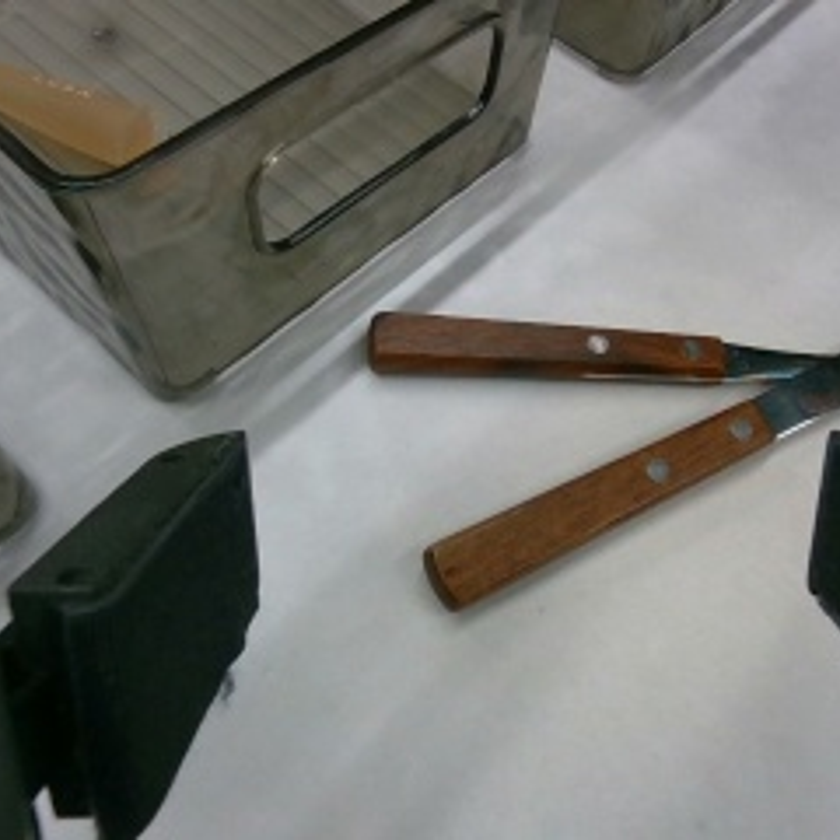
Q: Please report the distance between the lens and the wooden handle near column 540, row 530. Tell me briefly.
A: The wooden handle near column 540, row 530 is at a depth of 181 millimetres.
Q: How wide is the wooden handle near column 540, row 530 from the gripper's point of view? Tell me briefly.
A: In reality, the wooden handle near column 540, row 530 is 14 millimetres wide.
